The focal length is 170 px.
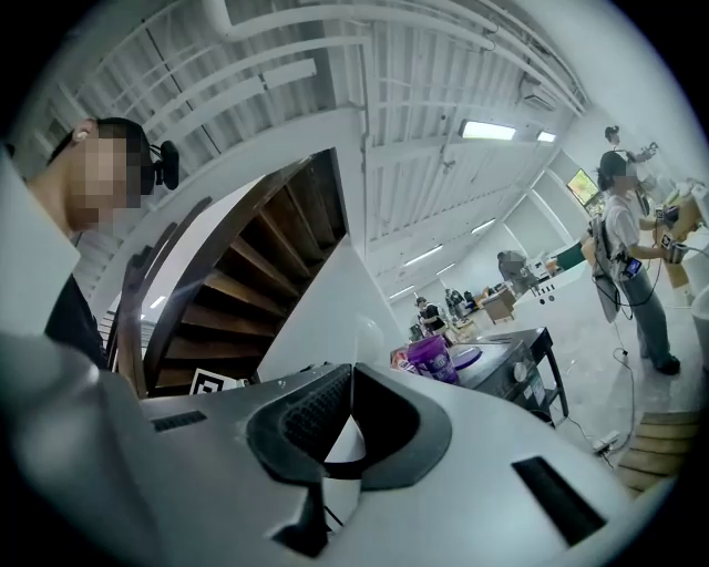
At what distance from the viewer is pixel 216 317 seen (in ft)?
3.405

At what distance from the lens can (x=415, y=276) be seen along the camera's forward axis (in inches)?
190.75

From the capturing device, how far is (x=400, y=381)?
76mm

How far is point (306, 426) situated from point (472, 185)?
13.172 ft

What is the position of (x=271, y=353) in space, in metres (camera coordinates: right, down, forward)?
(-0.969, 0.863, 1.815)

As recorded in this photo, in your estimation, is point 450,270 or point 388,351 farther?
point 450,270

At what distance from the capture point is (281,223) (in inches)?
51.01

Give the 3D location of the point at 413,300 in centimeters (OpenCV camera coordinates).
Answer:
(187.1, 55.7, 489.6)

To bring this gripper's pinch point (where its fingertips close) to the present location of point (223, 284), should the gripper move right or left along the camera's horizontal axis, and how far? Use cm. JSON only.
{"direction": "left", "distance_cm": 87.1}

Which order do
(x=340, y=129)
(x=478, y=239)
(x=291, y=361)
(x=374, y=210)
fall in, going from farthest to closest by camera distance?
(x=478, y=239)
(x=374, y=210)
(x=291, y=361)
(x=340, y=129)

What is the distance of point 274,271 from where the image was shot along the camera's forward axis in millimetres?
1449

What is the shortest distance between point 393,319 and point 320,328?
0.866 metres

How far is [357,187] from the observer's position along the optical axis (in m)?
1.500

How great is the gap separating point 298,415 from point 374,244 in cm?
300.5

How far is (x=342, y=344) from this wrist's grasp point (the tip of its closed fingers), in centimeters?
183.0

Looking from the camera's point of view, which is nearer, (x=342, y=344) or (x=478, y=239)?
(x=342, y=344)

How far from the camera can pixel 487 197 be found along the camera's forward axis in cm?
316.7

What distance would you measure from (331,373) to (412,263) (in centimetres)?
446.1

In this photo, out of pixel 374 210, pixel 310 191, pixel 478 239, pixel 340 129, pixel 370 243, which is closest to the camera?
pixel 340 129

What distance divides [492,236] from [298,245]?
546.4 cm

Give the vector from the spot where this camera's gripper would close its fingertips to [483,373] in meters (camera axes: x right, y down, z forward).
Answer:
(0.433, 0.244, 0.313)

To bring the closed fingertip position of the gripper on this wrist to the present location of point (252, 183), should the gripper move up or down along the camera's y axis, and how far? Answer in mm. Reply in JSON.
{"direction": "up", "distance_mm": 759}

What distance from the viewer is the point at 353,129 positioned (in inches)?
37.65

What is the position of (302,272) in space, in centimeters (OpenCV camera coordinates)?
(-56.2, -10.8, 185.7)

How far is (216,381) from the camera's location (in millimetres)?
196

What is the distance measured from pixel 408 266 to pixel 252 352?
393.5cm

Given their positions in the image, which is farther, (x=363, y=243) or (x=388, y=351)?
(x=363, y=243)
